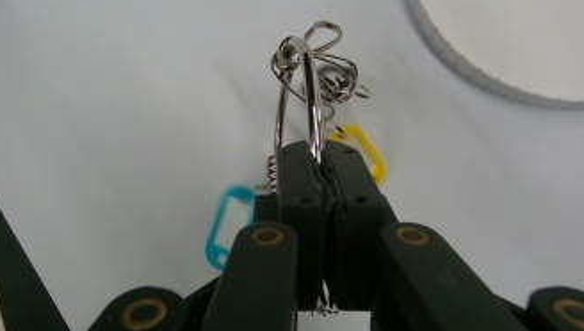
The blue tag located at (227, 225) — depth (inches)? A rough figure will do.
9 in
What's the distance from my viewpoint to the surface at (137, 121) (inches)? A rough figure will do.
9 in
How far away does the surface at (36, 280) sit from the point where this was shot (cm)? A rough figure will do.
23 cm
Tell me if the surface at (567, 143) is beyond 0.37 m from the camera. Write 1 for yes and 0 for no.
0
